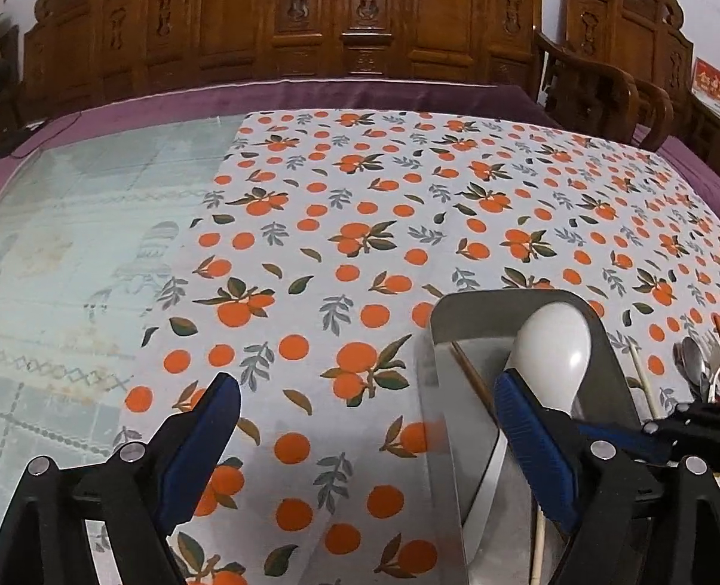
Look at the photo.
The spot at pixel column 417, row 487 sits 0.19 meters from the camera.
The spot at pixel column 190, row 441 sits 0.08 meters from the camera.
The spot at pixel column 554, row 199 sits 0.40 meters from the camera.
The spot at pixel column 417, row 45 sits 0.97 meters from the camera.
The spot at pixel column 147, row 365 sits 0.24 meters from the camera.
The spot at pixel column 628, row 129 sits 0.59 meters from the camera.
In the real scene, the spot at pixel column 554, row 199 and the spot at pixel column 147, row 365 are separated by 0.46 meters, point to point.
